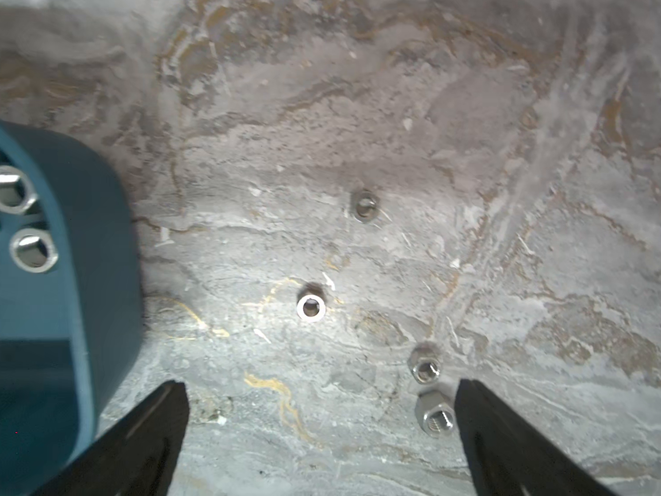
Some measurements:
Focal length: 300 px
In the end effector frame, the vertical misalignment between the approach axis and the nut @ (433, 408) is 9.6cm down.
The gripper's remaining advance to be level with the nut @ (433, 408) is 6.1cm.
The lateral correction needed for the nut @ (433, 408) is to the right.
